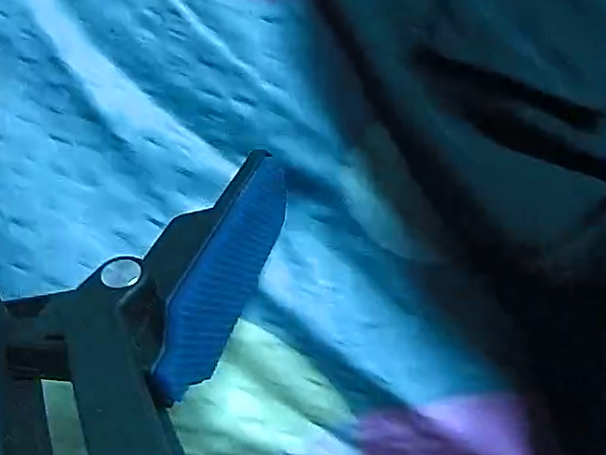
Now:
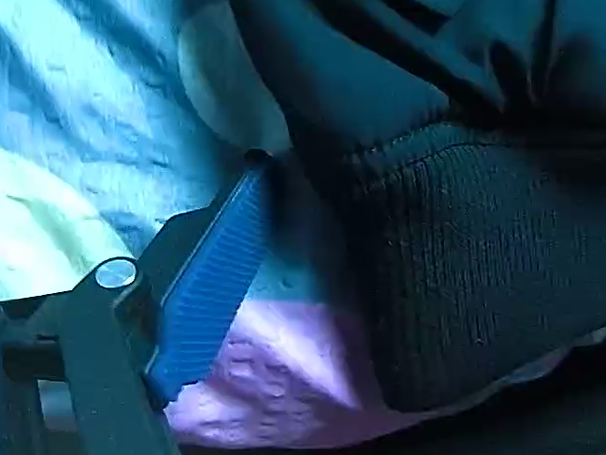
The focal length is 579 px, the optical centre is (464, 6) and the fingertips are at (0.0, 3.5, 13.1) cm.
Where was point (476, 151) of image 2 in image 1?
out of view
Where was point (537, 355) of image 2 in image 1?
out of view
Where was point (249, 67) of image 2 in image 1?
[417, 191]
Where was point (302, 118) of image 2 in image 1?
[475, 234]
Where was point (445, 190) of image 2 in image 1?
out of view
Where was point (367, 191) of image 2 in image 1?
[541, 293]
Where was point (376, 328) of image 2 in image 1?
[560, 413]
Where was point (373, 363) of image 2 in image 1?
[559, 444]
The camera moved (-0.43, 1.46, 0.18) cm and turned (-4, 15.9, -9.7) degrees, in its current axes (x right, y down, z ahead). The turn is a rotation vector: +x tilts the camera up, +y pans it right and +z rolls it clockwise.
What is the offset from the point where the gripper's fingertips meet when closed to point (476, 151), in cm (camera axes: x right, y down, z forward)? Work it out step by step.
In image 1: out of view, so can't triangulate
Depth ≈ 13.5 cm
Right of the camera = (x - centre x) * depth / focal length = (476 - 464) * 13.5 / 579 = 0.3 cm
Down from the camera = (y - centre y) * depth / focal length = (151 - 6) * 13.5 / 579 = 3.4 cm
From the fingertips = (right, down, depth) - fingertips = (0.3, 3.4, 13.5) - (0.0, 3.5, 13.1) = (0.3, -0.1, 0.4) cm
Would the fingertips close on that exact spot? yes
